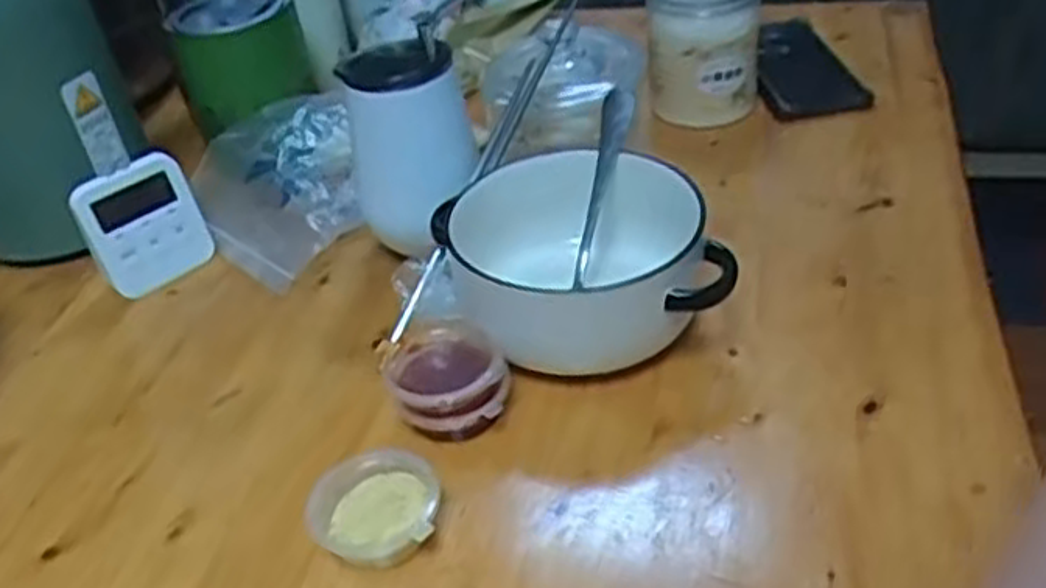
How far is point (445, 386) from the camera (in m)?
0.521
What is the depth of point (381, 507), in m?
0.470
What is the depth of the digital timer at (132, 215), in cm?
67.0
